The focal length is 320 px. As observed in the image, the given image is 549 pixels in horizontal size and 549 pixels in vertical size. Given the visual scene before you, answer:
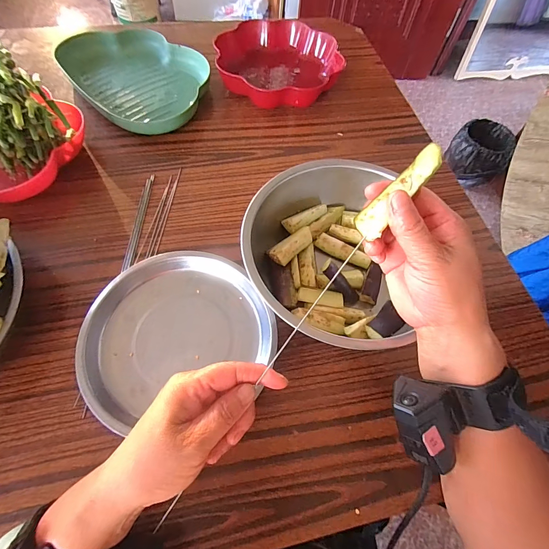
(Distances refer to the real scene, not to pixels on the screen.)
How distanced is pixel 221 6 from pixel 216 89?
194.9 cm

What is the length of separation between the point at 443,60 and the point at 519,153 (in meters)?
1.005

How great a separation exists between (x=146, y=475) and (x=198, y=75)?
566 mm

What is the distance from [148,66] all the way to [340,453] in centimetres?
63.8

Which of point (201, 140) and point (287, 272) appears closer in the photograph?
point (287, 272)

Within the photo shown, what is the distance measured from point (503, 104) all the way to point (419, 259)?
226.8 cm

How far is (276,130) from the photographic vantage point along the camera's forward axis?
1.622ft

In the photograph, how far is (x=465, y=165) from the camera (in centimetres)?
133.6

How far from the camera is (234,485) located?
275 mm

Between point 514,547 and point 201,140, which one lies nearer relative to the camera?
point 514,547

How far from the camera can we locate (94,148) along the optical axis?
0.453m

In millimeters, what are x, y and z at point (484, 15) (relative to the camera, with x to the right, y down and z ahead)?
(1108, -1369, 1671)

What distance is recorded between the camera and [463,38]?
1752mm

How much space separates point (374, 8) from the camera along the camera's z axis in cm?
152.1

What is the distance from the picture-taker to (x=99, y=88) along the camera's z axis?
19.78 inches

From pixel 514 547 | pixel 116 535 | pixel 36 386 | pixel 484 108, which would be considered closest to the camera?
pixel 116 535

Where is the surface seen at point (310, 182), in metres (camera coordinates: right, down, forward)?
(0.045, -0.117, 0.400)

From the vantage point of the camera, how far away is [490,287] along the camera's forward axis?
1.257ft

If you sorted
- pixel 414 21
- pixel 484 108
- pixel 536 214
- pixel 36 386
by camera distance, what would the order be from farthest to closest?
pixel 484 108 → pixel 414 21 → pixel 536 214 → pixel 36 386

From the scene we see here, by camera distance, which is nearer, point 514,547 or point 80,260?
point 514,547

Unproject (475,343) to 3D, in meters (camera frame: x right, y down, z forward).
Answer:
(0.135, 0.046, 0.211)

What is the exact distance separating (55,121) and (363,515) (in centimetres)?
54.7

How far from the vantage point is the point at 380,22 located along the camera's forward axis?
1561mm
